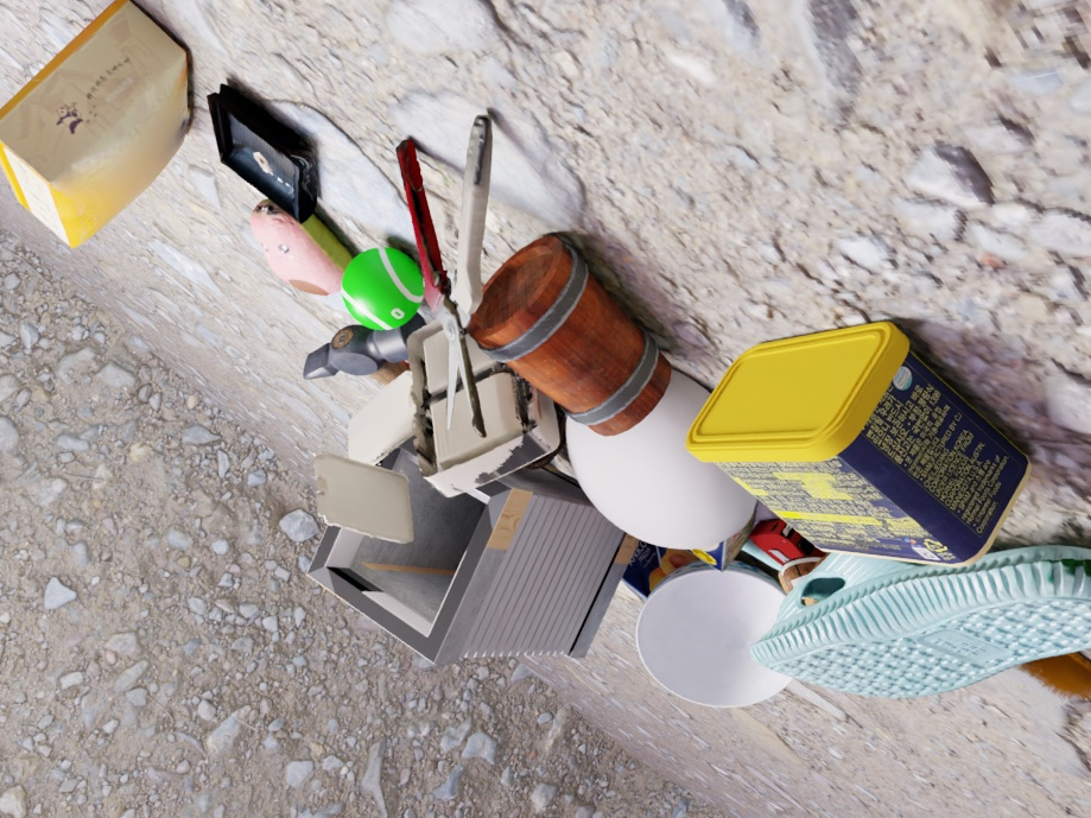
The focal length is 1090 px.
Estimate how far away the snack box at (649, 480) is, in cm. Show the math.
Opposite edges: (588, 499), (755, 499)
True size ≈ 13.1 cm
Size in the image = 755 − 588 = 167 px
Distance from the camera = focal length × true size ÷ size in the image = 1090 × 13.1 ÷ 167 = 85.5 cm
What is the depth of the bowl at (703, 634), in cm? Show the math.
Opposite edges: (635, 625), (773, 624)
True size ≈ 12.3 cm
Size in the image = √((773 − 635)² + (625 − 624)²) = 138 px
Distance from the camera = focal length × true size ÷ size in the image = 1090 × 12.3 ÷ 138 = 97.2 cm
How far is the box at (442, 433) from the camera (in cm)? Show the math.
Opposite edges: (469, 336), (330, 524)
True size ≈ 16.6 cm
Size in the image = √((469 − 330)² + (524 − 336)²) = 234 px
Distance from the camera = focal length × true size ÷ size in the image = 1090 × 16.6 ÷ 234 = 77.3 cm
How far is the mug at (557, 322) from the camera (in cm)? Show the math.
Opposite edges: (499, 268), (647, 415)
True size ≈ 13.3 cm
Size in the image = √((647 − 499)² + (415 − 268)²) = 209 px
Distance from the camera = focal length × true size ÷ size in the image = 1090 × 13.3 ÷ 209 = 69.4 cm
